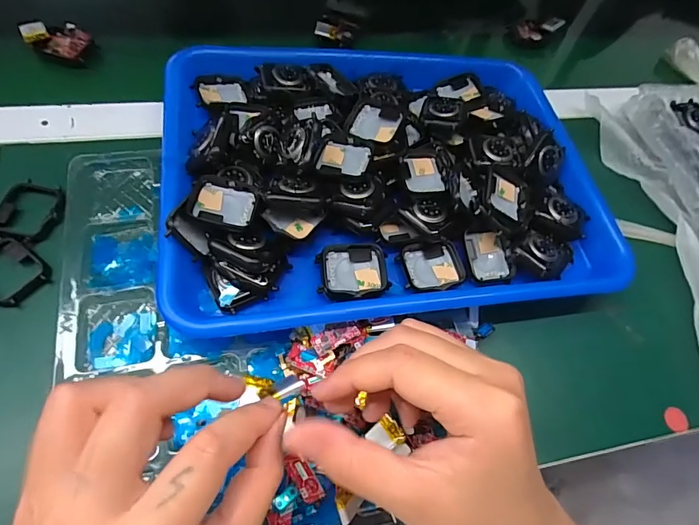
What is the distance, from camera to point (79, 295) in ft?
0.889

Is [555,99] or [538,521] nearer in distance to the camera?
[538,521]

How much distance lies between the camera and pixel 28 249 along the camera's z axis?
0.285m

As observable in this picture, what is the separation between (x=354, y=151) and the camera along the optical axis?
31.5cm

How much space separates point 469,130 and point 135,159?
265 mm

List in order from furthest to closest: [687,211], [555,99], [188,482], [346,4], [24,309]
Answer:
[346,4]
[555,99]
[687,211]
[24,309]
[188,482]

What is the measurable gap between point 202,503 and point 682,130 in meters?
0.441

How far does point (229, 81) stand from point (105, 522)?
0.325 metres

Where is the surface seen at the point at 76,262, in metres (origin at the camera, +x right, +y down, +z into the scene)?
(-0.180, 0.000, 0.282)

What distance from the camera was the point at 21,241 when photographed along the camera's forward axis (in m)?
0.284

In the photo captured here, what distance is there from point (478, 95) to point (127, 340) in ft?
1.141

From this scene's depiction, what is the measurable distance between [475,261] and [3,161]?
359mm

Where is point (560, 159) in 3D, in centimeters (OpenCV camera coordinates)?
(17.5, -8.6, 35.5)

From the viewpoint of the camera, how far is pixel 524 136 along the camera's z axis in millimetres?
349

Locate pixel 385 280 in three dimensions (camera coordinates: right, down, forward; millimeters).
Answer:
(24, 12, 283)

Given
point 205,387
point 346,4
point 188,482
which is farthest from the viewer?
point 346,4

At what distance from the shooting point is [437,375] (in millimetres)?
164

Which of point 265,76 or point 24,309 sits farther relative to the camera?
point 265,76

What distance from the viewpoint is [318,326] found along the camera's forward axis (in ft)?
0.909

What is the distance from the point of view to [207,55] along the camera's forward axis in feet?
1.131

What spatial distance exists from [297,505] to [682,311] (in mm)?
316

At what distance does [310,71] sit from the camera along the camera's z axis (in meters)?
0.344
